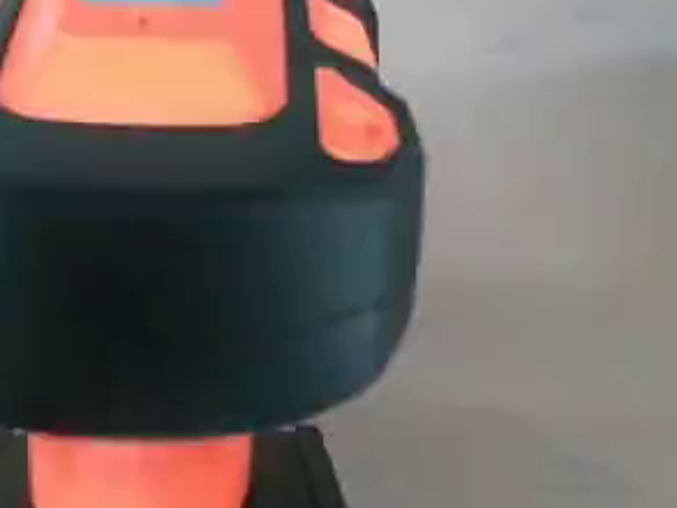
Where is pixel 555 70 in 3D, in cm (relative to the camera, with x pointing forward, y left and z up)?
(36.7, -8.5, 7.4)

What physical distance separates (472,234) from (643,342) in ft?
0.271

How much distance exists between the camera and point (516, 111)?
14.48 inches

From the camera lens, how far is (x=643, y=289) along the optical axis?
38.2cm

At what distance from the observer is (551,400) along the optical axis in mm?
384

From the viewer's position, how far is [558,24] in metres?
0.365

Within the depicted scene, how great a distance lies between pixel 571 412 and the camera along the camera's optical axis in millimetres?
386

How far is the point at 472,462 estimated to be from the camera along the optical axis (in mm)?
384

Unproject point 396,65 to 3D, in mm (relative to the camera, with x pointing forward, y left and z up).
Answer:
(360, -22, 76)

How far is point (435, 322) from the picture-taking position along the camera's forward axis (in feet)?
1.230

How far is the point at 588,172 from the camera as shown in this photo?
37.4cm

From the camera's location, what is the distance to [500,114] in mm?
367

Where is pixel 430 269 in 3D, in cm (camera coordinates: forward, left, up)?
(37.2, -3.6, -0.5)

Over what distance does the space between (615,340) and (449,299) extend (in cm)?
7.0

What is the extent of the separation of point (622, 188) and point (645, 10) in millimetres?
71

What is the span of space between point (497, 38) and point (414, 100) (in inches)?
1.62
